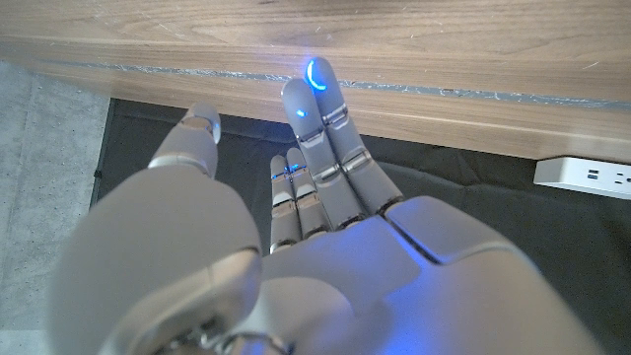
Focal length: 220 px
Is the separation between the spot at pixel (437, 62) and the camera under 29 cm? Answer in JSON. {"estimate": true}
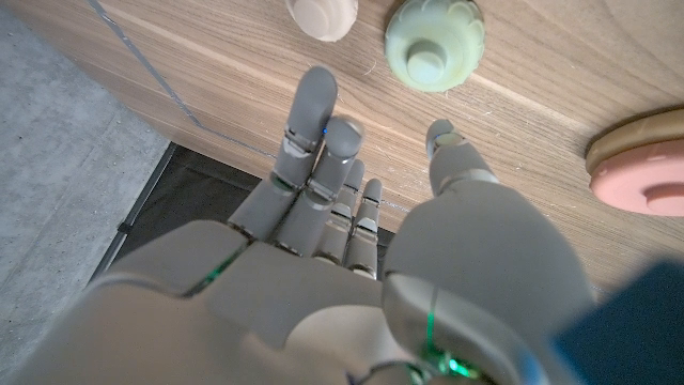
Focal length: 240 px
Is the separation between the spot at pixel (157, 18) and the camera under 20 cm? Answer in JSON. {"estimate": false}
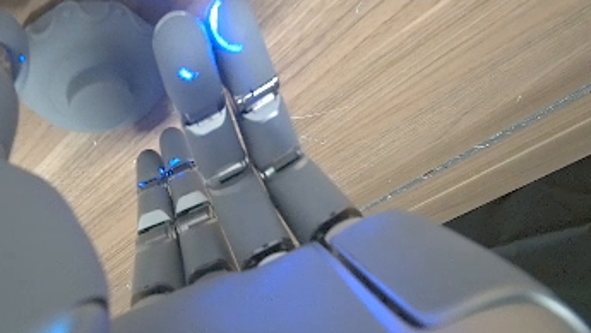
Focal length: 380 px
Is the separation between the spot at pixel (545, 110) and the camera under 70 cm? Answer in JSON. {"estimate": true}
